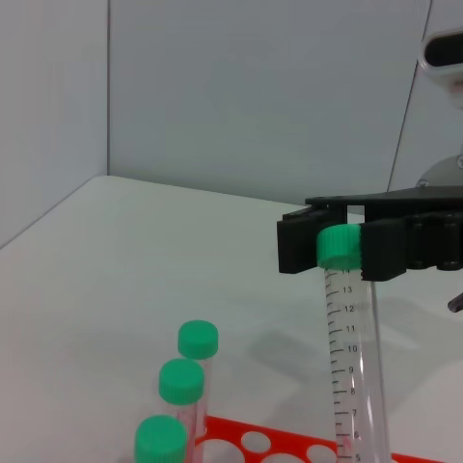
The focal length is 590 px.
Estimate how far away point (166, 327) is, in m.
0.500
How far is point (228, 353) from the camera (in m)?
0.477
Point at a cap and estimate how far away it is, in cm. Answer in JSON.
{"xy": [199, 335], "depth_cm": 29.7}
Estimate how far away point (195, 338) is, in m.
0.296
